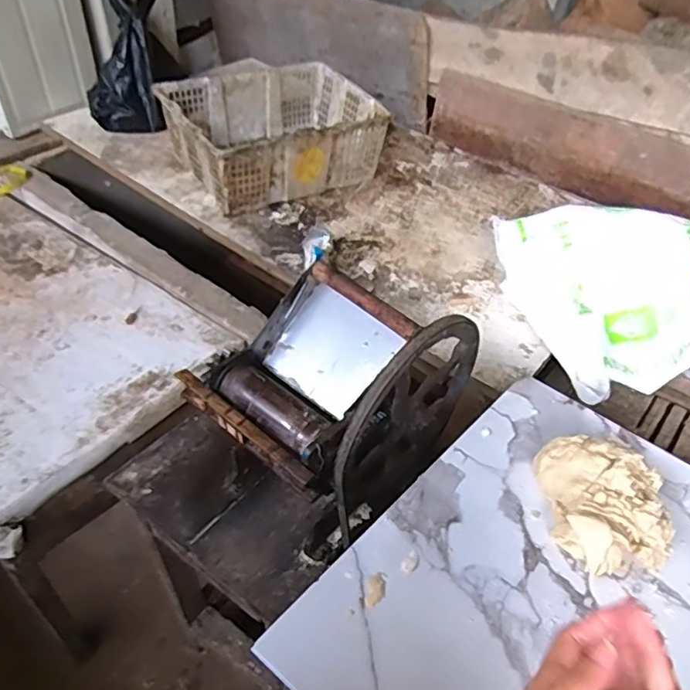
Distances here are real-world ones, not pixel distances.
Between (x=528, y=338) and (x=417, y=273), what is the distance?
11.20 inches

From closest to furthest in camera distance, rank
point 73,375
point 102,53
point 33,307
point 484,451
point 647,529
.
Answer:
point 647,529 → point 484,451 → point 73,375 → point 33,307 → point 102,53

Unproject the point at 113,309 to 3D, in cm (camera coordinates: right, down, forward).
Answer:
(-45.8, -6.3, 117.4)

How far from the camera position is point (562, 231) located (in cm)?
115.8

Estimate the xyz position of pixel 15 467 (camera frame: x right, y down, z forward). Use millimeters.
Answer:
(-508, 192, 881)

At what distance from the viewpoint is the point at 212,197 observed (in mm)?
1391

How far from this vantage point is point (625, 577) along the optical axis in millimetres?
547

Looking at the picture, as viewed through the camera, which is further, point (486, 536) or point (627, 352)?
point (627, 352)

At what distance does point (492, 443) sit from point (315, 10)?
1.59m

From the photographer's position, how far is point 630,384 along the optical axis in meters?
1.04

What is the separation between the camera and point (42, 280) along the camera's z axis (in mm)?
1216

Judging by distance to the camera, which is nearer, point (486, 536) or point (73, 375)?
point (486, 536)

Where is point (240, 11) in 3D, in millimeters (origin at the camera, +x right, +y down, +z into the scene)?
(-327, -1038, 2012)

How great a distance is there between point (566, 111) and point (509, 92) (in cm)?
15.9

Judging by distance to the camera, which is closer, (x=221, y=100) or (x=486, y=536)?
(x=486, y=536)

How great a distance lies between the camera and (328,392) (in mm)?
730

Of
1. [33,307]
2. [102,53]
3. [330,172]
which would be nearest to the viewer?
[33,307]

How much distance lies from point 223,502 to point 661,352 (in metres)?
0.81

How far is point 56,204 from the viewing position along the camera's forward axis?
1404 millimetres

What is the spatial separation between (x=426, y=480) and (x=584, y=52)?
1269 mm

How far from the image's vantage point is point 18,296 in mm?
1174

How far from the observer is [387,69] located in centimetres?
180.1

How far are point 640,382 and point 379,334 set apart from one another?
0.60 meters
